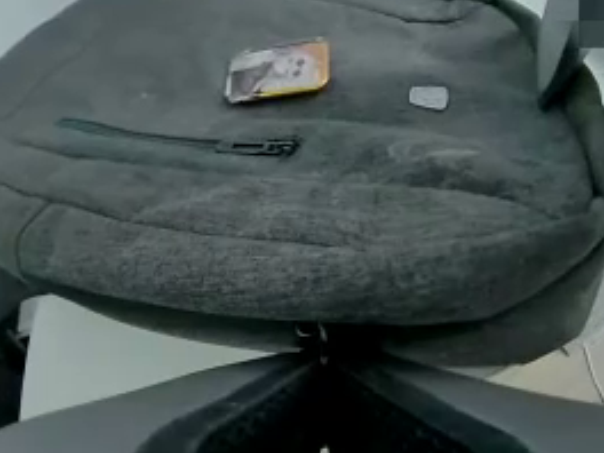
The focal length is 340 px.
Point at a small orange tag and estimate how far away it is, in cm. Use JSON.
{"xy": [275, 74], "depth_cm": 20.8}
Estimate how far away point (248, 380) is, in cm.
8.0
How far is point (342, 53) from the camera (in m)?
0.225
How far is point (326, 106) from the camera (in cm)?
19.0
